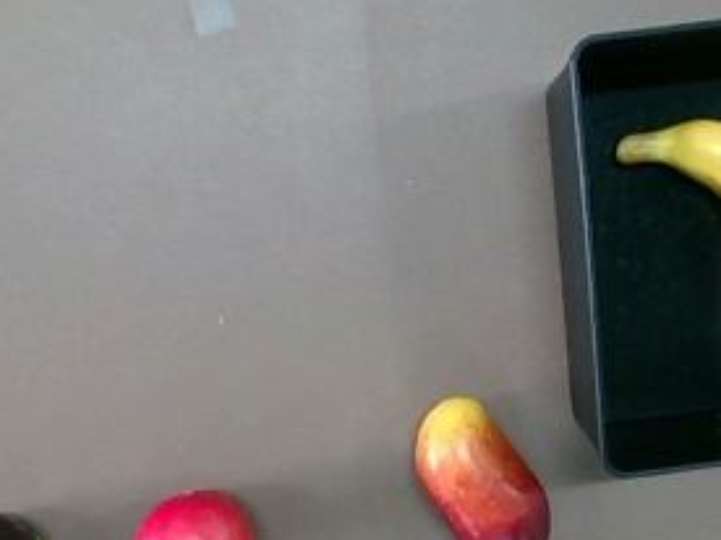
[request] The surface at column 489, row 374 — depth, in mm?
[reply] 659 millimetres
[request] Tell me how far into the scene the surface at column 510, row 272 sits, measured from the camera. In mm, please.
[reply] 657 millimetres
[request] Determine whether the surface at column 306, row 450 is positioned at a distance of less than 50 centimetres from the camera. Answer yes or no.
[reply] No
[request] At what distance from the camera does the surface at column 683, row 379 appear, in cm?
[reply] 66.7 centimetres
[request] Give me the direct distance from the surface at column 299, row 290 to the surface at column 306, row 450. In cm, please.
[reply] 10.4 centimetres
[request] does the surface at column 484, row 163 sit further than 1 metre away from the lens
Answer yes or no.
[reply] No
